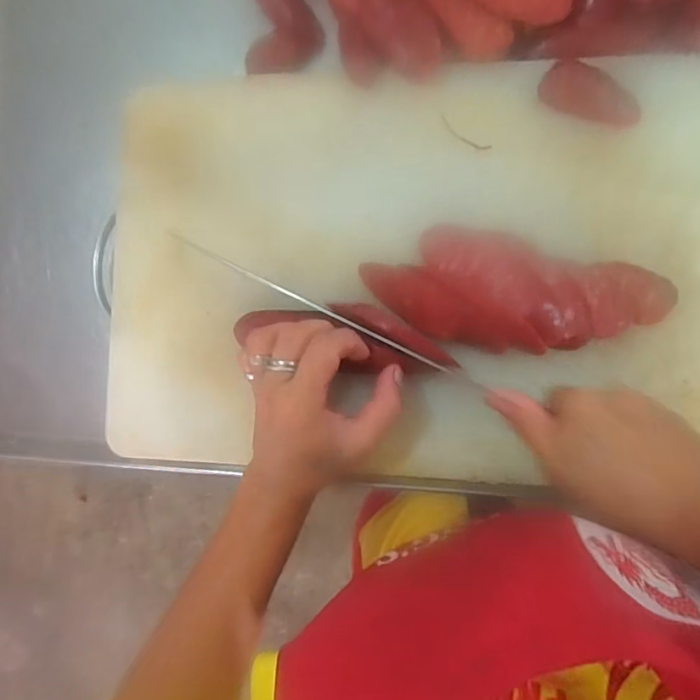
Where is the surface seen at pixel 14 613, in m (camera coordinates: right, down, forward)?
(-0.952, 0.747, 1.419)

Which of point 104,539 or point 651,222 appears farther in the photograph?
point 104,539

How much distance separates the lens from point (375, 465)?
14.17 inches

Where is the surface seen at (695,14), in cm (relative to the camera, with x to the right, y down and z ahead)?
(22.5, -21.9, 33.4)

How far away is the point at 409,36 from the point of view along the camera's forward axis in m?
0.353

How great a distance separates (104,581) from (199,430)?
3.927 ft

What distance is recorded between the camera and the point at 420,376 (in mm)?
362

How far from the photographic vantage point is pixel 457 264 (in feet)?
1.132

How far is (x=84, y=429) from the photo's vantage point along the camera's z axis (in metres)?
0.446

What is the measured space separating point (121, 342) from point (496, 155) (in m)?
0.312

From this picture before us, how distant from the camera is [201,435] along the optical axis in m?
0.389

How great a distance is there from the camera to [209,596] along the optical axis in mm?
321

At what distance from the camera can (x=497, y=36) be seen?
34.8 centimetres

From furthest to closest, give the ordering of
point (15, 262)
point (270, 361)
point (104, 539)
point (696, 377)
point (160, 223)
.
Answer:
point (104, 539) → point (15, 262) → point (160, 223) → point (696, 377) → point (270, 361)

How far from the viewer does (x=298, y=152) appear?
38.2 centimetres

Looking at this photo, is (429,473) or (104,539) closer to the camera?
(429,473)

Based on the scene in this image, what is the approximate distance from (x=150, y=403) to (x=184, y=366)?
0.130ft

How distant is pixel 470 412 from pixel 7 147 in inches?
17.87

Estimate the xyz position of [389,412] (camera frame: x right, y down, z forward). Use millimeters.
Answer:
(25, 40, 321)

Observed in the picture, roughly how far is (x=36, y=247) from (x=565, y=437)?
446 millimetres

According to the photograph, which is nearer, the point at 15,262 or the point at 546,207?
the point at 546,207

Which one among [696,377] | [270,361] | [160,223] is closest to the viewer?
[270,361]

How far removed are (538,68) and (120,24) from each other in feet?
1.162
